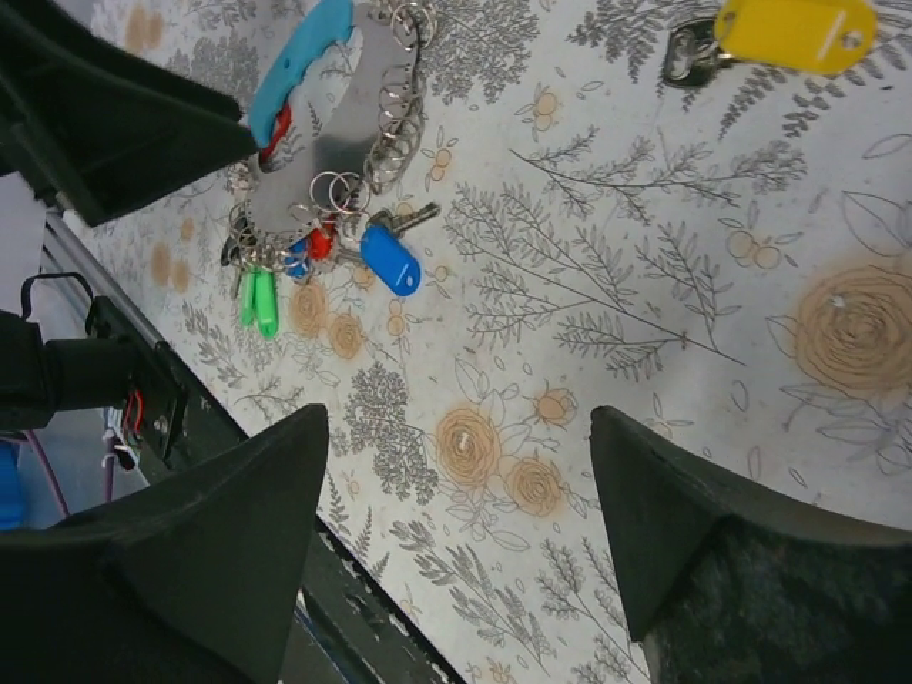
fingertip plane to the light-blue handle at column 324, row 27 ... 28.0 cm
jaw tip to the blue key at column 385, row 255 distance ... 16.9 cm
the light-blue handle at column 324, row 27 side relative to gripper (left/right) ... left
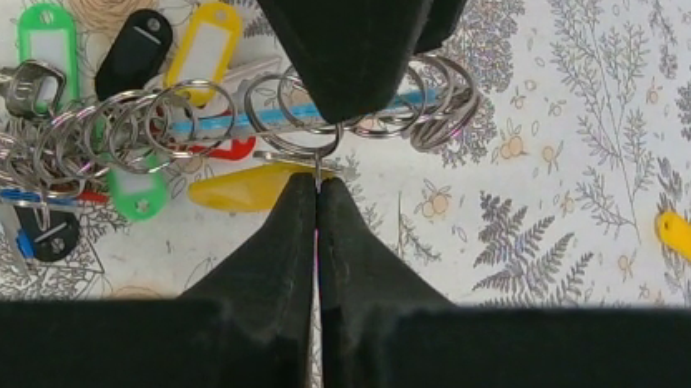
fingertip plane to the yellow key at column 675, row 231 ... 12.1 cm
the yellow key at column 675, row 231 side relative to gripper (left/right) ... right
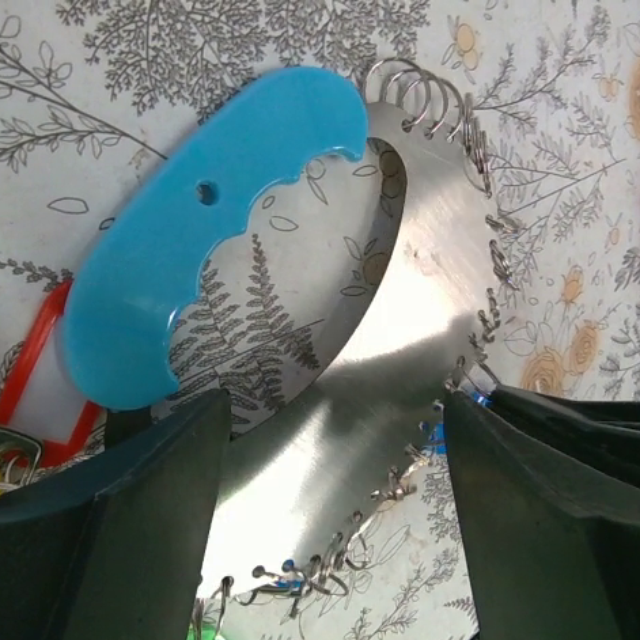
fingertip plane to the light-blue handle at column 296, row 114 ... 6.3 cm
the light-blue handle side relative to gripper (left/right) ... left
